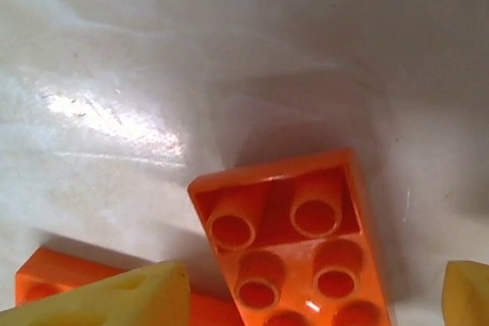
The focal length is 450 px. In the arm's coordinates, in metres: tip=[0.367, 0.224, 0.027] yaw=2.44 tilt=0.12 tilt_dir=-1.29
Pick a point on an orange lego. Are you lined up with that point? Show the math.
Orange lego: at (289, 235)
Where the gripper would land: (316, 283)
Error right in the picture ≈ -0.005 m
Error up in the picture ≈ 0.013 m
Picture right, in the arm's axes = (cos(yaw), sin(yaw)) = (cos(2.44), sin(2.44)) = (-0.764, 0.645)
Picture up, in the arm's axes = (-sin(yaw), cos(yaw)) = (-0.645, -0.764)
Move = error right * picture right + error up * picture up = -0.005 * (-0.764, 0.645) + 0.013 * (-0.645, -0.764) = (-0.005, -0.013) m
Goal = tip + move = (0.367, 0.224) + (-0.005, -0.013) = (0.362, 0.211) m
Distance to move = sqrt((-0.005)^2 + (-0.013)^2) = 0.014 m
Lined up (within 0.02 m)? 0.014 < 0.02, so yes
